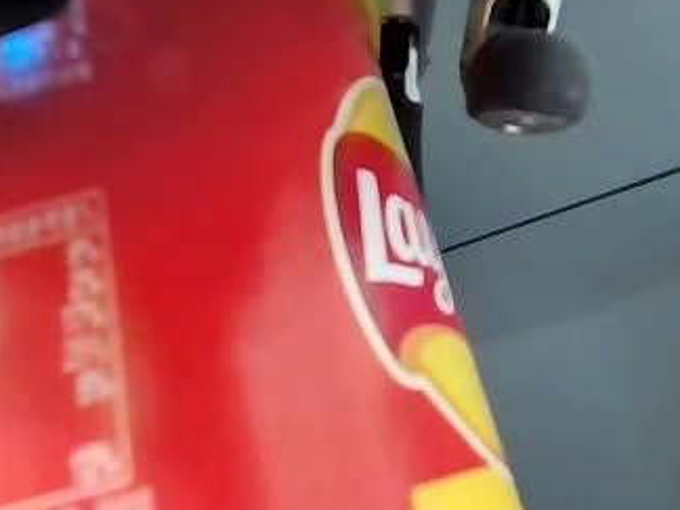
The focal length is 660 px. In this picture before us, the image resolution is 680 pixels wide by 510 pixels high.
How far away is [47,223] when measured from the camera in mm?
67

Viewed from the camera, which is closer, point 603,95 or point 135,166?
point 135,166

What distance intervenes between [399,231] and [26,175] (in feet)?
0.135

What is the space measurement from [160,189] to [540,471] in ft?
0.768

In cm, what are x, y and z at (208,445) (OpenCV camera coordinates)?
(-1.1, 1.6, 5.9)

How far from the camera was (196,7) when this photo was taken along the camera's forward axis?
74 millimetres

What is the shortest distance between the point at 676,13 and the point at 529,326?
0.491 ft

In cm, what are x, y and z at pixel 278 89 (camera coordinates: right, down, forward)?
(-0.7, -1.9, 7.4)

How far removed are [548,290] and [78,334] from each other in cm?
23.4

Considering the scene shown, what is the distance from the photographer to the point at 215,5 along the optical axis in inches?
2.97

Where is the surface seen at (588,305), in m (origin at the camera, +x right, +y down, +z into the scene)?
(0.098, 0.019, 0.267)

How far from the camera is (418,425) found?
2.67 inches

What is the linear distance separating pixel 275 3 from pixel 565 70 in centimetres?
6.2

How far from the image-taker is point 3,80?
2.82 inches

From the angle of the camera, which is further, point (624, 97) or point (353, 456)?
point (624, 97)

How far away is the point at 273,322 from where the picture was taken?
0.210 ft

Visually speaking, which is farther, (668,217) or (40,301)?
(668,217)

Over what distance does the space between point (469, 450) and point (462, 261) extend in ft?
0.688

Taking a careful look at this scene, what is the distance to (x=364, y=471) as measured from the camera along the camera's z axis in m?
0.062

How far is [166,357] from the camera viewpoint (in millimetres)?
61

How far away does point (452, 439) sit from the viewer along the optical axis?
70 millimetres
